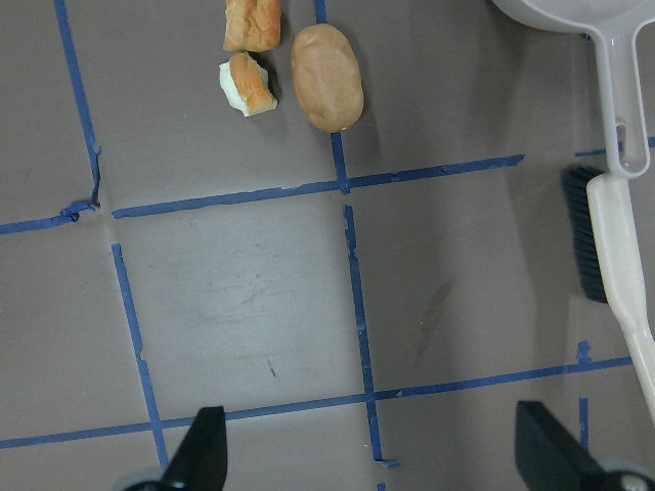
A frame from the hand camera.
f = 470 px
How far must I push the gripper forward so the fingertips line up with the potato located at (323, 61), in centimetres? 26.1
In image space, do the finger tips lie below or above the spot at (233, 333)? Below
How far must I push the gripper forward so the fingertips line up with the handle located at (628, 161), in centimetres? 25.3
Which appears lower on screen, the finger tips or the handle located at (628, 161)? The finger tips
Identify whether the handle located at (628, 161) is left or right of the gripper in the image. right
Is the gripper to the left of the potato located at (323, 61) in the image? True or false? False
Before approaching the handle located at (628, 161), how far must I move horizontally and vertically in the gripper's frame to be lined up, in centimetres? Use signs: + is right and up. (23.7, 10.2)
